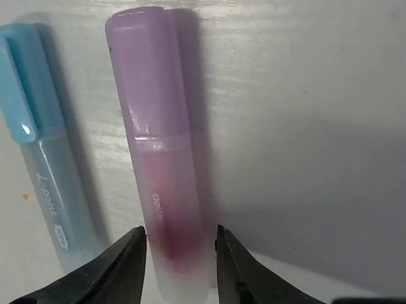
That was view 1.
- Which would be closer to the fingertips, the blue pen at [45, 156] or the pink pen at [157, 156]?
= pink pen
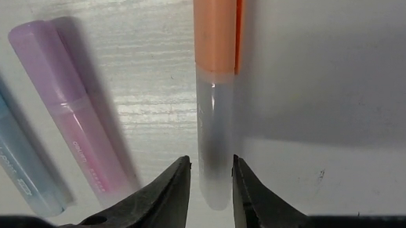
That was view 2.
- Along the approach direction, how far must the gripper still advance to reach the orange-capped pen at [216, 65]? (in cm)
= 2
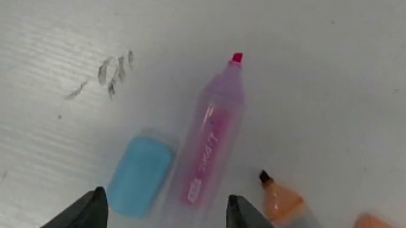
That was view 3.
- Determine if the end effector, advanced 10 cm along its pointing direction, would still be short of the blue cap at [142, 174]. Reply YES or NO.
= NO
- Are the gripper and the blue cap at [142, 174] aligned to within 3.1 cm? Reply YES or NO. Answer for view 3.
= NO
